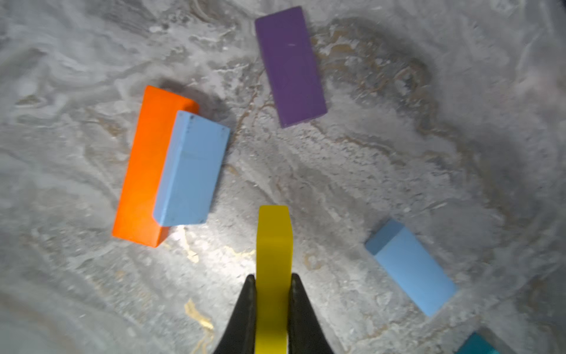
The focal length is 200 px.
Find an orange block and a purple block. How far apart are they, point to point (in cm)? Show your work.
Orange block: at (144, 171), depth ≈ 12.0 cm
Purple block: at (291, 67), depth ≈ 11.9 cm
Difference across the image ≈ 10.6 cm
Depth difference = 12.0 - 11.9 = 0.1 cm
Total distance = √(difference across the image² + depth difference²) = √(10.6² + 0.1²) = 10.6 cm
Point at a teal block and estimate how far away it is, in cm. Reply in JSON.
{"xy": [477, 344], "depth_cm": 15.3}
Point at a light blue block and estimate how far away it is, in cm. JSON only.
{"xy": [192, 171], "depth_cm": 11.5}
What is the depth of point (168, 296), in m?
0.139
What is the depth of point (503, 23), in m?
0.143
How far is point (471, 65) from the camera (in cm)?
14.3
